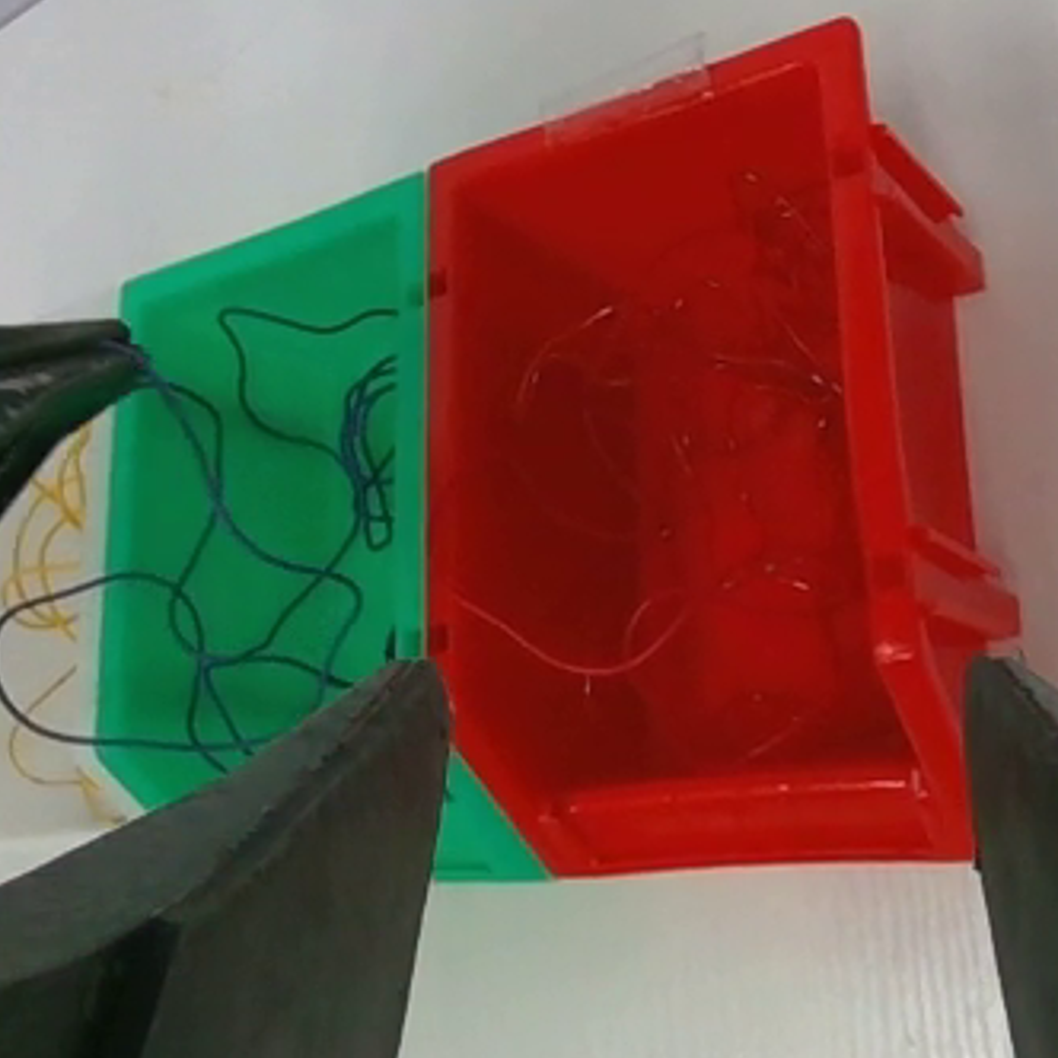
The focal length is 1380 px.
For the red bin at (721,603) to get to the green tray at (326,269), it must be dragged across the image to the left.
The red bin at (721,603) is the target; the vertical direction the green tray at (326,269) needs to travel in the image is down.
